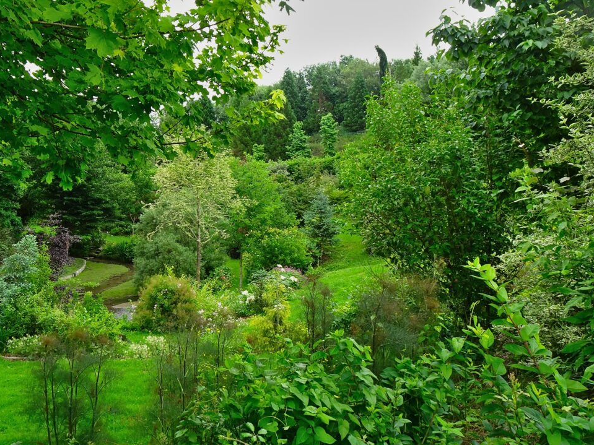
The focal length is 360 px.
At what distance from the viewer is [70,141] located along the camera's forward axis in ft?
12.3

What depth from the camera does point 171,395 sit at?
256 cm

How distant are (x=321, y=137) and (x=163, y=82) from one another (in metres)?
41.0

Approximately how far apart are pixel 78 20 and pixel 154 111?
2.80 ft

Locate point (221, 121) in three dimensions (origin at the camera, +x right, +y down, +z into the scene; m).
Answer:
(-0.92, -1.23, 4.44)

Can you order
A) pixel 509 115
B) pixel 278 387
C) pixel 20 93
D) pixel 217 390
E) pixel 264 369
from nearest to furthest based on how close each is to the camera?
1. pixel 278 387
2. pixel 264 369
3. pixel 217 390
4. pixel 20 93
5. pixel 509 115

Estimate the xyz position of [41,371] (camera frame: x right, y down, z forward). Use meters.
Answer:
(-1.94, 1.13, 2.75)

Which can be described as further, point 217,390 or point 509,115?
point 509,115

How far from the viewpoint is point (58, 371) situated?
2.76 m

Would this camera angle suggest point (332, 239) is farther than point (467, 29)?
Yes

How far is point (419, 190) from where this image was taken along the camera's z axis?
14.4ft

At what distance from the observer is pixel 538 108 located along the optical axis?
12.3 ft

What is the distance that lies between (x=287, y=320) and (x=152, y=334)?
4.80 metres

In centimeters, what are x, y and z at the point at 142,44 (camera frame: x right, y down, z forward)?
(-126, -145, 296)

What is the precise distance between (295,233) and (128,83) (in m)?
13.7

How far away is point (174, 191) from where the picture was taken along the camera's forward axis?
13801 mm

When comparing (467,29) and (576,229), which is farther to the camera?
(467,29)

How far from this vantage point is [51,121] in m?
3.04

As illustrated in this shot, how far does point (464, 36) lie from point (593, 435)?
419 cm

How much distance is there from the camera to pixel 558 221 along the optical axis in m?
2.38

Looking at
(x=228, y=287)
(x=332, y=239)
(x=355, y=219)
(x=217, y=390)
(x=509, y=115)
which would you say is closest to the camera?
(x=217, y=390)

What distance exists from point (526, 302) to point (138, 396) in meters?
4.72

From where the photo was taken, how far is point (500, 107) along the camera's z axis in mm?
4237
